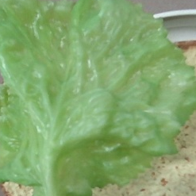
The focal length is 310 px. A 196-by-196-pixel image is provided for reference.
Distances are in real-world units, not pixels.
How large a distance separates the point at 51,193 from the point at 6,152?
0.032m

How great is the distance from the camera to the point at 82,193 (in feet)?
0.467

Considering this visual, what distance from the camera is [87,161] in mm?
144

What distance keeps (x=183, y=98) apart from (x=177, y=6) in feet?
0.330

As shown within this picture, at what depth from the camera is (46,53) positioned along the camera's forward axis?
13.9 centimetres

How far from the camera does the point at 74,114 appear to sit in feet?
0.450

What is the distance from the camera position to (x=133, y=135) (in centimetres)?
13.9

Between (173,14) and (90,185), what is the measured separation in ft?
0.369

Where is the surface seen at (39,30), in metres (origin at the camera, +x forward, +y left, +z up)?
(0.139, 0.026, 0.030)

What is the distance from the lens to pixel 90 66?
0.459 ft

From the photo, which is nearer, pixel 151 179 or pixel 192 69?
pixel 192 69

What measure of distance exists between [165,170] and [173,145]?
0.047 metres

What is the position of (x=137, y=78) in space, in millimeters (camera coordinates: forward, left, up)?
(143, -18, 9)

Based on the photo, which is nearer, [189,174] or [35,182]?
[35,182]

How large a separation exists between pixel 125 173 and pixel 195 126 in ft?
0.192

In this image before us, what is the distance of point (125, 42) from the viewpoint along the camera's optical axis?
142 millimetres

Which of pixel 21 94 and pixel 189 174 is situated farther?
pixel 189 174

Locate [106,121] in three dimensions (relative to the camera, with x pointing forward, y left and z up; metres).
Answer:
(0.136, -0.004, -0.010)

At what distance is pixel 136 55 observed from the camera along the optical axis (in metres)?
0.141

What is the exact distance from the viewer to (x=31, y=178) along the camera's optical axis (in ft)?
0.460
